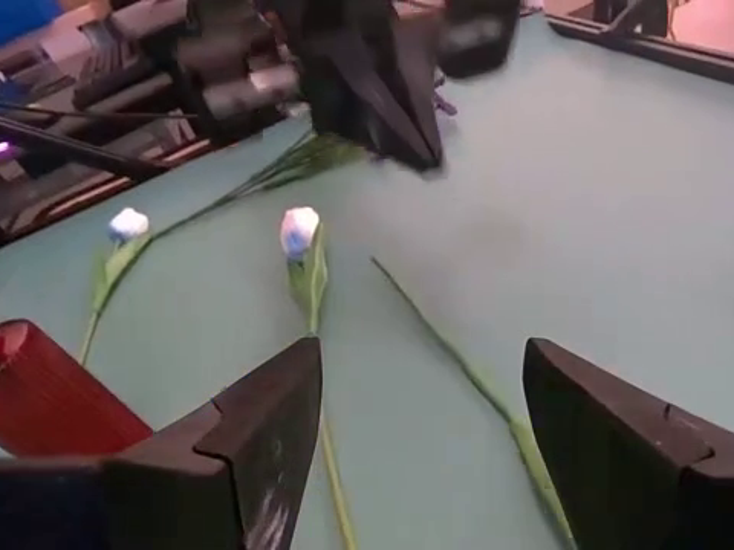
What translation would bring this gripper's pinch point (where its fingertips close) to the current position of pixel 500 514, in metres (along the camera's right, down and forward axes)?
(0.046, 0.087, 0.108)

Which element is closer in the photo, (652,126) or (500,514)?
(500,514)

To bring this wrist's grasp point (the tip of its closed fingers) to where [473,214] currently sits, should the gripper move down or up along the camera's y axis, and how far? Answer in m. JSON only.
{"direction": "up", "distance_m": 0.067}

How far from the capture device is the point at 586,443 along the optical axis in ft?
0.257

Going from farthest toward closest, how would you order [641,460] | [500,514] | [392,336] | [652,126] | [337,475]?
1. [652,126]
2. [392,336]
3. [337,475]
4. [500,514]
5. [641,460]

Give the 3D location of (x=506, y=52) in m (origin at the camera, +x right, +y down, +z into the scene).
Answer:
(0.085, -0.136, 0.298)

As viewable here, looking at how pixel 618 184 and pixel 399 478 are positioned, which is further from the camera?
pixel 618 184

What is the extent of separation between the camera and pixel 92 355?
1.365 ft

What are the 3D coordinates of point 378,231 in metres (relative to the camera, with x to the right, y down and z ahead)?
(0.010, -0.037, 0.417)

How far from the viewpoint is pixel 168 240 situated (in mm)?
532

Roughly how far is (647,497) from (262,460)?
0.170 feet

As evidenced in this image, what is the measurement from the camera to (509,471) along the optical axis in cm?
23.0

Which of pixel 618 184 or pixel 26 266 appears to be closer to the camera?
pixel 618 184

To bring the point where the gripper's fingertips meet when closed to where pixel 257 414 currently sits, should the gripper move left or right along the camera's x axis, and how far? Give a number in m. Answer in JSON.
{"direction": "left", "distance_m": 0.029}

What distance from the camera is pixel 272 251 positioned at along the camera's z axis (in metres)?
0.448

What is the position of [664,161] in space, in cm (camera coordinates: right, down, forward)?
(22.3, -8.5, 36.2)

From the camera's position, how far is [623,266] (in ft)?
0.985

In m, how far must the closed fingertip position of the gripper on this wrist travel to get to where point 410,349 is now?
0.201

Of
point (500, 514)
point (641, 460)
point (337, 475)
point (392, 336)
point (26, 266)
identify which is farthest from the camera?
point (26, 266)

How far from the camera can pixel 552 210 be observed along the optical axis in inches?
14.29

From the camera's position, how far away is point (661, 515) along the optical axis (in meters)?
0.061

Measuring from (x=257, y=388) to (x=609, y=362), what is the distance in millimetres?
229

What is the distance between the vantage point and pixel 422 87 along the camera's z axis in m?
0.241

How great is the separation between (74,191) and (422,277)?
56.1cm

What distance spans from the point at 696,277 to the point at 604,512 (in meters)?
0.256

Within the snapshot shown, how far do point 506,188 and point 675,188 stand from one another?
120 mm

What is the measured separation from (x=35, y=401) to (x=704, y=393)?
1.044 ft
